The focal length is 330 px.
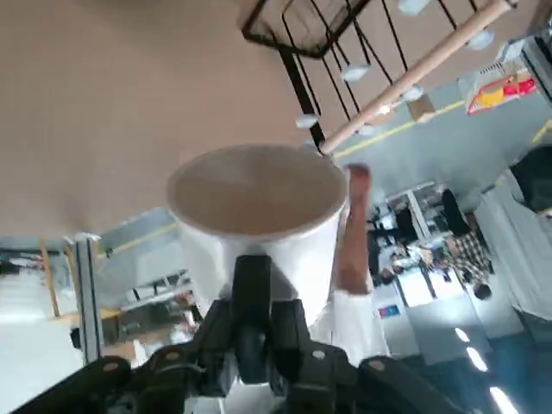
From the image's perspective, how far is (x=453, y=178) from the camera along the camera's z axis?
4.438 m

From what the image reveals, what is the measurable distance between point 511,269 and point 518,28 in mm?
5746

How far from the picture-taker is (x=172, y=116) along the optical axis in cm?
54.2

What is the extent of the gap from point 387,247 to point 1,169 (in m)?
4.998

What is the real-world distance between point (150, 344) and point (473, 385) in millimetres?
4704

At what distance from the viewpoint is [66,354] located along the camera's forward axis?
3.276 meters

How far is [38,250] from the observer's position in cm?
293.6

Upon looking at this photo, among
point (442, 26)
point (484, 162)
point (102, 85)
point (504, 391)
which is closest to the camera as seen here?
point (102, 85)

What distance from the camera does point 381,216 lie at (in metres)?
5.119

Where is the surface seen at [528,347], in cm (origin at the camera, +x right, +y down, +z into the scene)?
(362.1, 198.3, 480.1)

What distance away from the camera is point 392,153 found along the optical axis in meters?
3.111

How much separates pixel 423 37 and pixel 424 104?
1662mm

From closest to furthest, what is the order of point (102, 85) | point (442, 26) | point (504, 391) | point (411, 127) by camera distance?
point (102, 85), point (442, 26), point (411, 127), point (504, 391)

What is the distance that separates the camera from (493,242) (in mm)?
5410

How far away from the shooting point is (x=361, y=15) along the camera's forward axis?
44.6 centimetres

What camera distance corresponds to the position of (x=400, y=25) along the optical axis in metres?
0.481

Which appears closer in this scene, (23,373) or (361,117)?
(361,117)

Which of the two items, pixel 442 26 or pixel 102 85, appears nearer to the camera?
pixel 102 85

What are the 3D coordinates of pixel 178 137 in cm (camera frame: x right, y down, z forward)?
(-18.0, -13.2, 60.2)

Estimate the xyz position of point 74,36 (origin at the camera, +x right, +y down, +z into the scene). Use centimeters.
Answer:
(-22.6, -19.3, 36.6)

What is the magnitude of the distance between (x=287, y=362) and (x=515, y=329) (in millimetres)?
6265

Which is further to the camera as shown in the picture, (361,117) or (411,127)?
(411,127)

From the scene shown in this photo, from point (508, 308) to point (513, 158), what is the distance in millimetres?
2363
